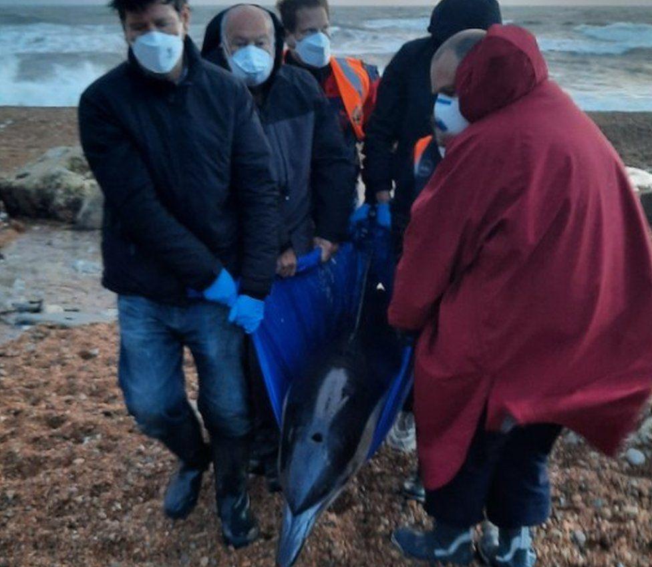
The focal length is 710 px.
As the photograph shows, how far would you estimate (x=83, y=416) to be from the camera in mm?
3457

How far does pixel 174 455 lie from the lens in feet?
9.38

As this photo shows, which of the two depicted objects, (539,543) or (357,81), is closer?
(539,543)

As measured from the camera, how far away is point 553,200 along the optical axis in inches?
69.8

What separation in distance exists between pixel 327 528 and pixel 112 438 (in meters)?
1.17

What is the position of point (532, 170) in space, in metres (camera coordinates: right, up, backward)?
(0.51, 0.28, -1.76)

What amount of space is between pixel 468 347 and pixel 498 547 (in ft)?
3.02

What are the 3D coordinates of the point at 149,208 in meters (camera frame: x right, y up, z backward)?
(-0.54, 0.23, -2.16)

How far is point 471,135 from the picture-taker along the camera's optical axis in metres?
1.85

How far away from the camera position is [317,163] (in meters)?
2.78

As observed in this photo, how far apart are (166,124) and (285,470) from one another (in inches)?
45.0

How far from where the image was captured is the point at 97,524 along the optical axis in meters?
2.75

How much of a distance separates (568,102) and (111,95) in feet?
4.29

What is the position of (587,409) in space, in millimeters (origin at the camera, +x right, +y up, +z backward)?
(709, -340, -1931)

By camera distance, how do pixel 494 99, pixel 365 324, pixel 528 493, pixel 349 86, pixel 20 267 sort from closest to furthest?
pixel 494 99 → pixel 528 493 → pixel 365 324 → pixel 349 86 → pixel 20 267

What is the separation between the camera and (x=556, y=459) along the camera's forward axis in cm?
313

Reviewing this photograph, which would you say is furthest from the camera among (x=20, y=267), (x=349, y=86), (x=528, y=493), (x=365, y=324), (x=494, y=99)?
(x=20, y=267)

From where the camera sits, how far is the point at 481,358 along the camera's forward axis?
1.97 metres

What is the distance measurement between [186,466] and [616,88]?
65.1ft

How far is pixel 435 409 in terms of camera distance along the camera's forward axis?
6.94 feet

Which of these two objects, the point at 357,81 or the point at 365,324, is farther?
the point at 357,81

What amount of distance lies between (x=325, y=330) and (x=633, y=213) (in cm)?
132

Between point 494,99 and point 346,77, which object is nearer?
point 494,99
